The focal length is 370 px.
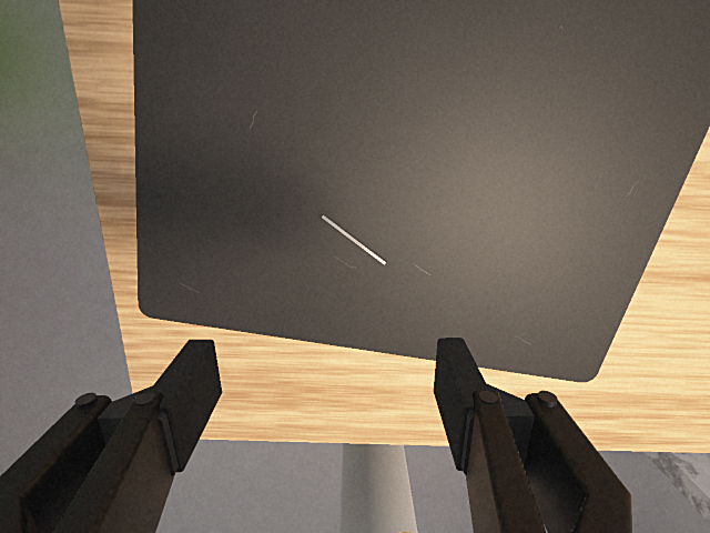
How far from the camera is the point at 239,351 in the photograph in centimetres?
29.3

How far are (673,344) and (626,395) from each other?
0.06m

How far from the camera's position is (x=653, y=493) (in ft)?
5.25

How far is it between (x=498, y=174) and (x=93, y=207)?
4.371ft

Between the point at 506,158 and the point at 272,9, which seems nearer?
the point at 272,9

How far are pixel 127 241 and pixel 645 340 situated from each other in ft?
1.30

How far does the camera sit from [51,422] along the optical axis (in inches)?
57.82

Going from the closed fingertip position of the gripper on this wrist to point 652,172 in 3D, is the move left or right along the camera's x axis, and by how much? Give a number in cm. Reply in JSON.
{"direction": "right", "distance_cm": 20.9}

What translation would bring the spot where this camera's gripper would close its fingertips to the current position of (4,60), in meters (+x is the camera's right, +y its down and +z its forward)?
(-0.983, -0.618, 0.927)

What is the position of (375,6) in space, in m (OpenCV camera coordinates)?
(0.012, -0.152, 0.217)

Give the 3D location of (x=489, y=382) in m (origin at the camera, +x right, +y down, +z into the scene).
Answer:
(0.110, 0.094, 0.303)

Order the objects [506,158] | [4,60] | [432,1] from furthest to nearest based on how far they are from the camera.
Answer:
[4,60] > [506,158] > [432,1]

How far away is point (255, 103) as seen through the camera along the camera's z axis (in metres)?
0.23

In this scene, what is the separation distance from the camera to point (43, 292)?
4.225 feet

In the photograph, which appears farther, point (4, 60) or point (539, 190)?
point (4, 60)

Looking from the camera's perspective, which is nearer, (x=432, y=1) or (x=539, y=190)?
(x=432, y=1)

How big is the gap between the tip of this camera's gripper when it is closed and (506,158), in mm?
192

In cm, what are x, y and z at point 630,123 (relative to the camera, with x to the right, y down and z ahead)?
(17.7, -9.1, 23.9)

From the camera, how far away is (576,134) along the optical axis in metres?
0.24

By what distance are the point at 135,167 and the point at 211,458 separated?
1603 mm

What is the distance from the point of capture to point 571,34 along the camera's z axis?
0.22 meters

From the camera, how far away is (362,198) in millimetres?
254

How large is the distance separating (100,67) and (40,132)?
1223mm

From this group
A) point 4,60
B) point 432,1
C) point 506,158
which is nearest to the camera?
point 432,1

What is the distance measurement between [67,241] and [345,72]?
137.6cm

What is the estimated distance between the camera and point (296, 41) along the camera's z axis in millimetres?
223
